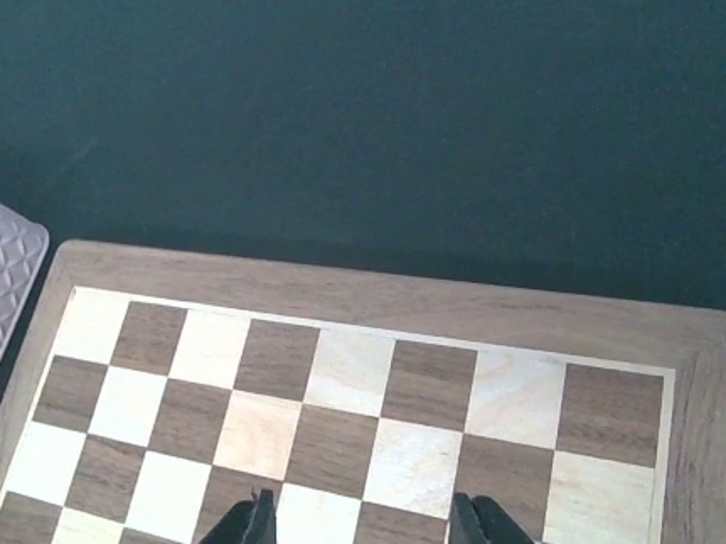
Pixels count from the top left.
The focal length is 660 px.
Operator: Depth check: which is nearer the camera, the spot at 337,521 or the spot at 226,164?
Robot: the spot at 337,521
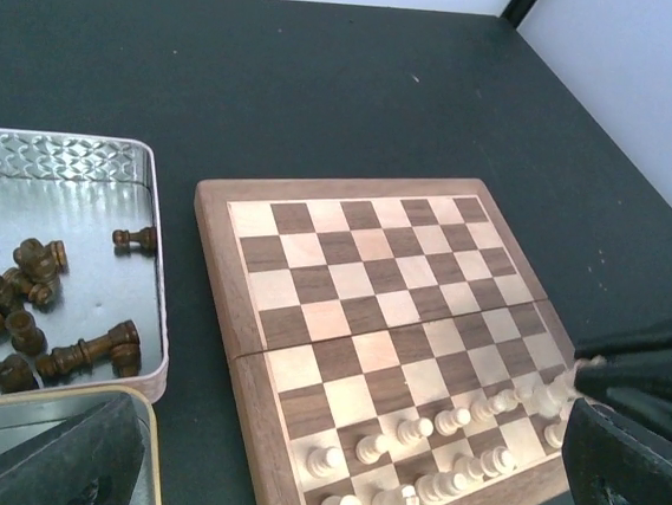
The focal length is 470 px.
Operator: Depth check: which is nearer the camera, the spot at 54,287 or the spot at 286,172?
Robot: the spot at 54,287
